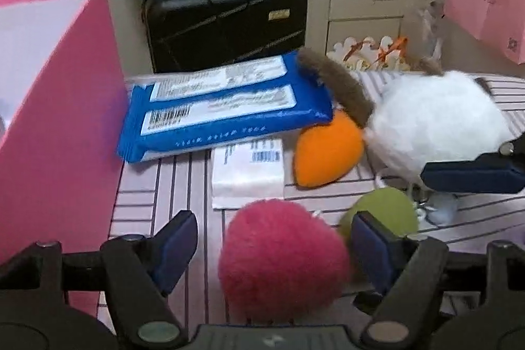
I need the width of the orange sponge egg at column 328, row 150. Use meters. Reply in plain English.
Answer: In reality, the orange sponge egg at column 328, row 150 is 0.04m wide.
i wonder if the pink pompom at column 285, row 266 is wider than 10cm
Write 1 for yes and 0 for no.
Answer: 0
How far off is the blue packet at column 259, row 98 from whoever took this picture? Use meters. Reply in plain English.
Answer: The blue packet at column 259, row 98 is at a depth of 0.22m.
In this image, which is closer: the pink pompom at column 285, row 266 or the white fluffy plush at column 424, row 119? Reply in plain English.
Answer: For the pink pompom at column 285, row 266 versus the white fluffy plush at column 424, row 119, closer to the camera is the pink pompom.
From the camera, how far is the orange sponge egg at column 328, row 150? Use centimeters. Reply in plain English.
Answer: The z-distance from the camera to the orange sponge egg at column 328, row 150 is 21cm.
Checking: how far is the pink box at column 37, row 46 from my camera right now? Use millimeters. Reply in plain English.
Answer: Seen from the camera, the pink box at column 37, row 46 lies at a depth of 216mm.
